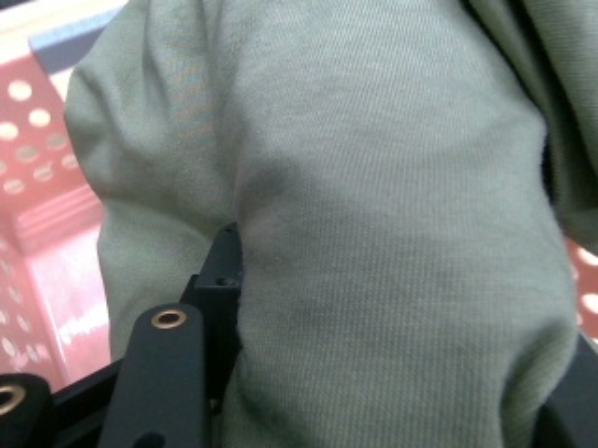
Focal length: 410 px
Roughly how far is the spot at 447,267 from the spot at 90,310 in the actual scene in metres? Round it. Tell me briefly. ~0.19 m
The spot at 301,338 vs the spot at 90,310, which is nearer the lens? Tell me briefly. The spot at 301,338 is closer to the camera.
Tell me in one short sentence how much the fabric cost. I can't tell what the fabric cost from the photo.
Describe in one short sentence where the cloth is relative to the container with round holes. The cloth is in front of the container with round holes, covering much of it from view.
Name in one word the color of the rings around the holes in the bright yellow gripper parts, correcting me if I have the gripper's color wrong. Black
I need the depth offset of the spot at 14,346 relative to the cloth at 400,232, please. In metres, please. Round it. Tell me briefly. Looks like 0.10 m.
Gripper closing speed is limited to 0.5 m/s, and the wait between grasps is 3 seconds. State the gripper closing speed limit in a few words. 0.5 m/s
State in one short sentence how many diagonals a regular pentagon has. A regular pentagon has five diagonals.
